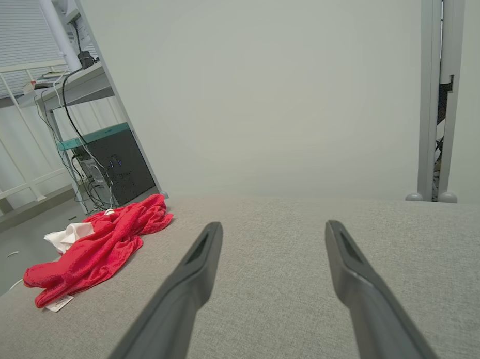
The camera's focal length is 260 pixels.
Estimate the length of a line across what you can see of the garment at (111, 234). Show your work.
True span ≈ 26.4 cm
Edges: (35, 302), (159, 194)
Span in pixels = sqrt((159 - 35)^2 + (302 - 194)^2) = 164 px
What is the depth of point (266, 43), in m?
0.618
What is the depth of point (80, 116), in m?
2.084
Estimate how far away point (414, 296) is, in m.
0.214
